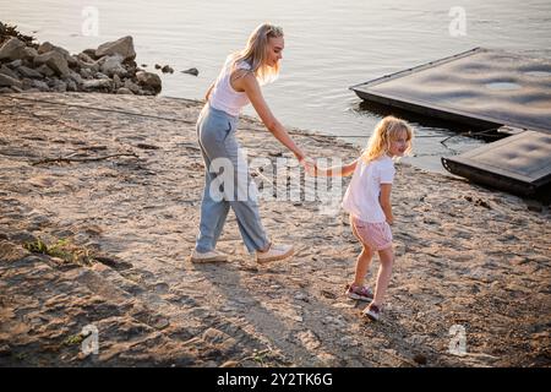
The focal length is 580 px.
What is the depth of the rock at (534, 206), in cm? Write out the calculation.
Endpoints: (525, 202), (544, 206)
Actual span ≈ 28.0 cm
Apparent span = √((544 − 525)² + (206 − 202)²) = 19 px
Distance = focal length × actual span / apparent span = 580 × 28.0 / 19 = 854.7 cm
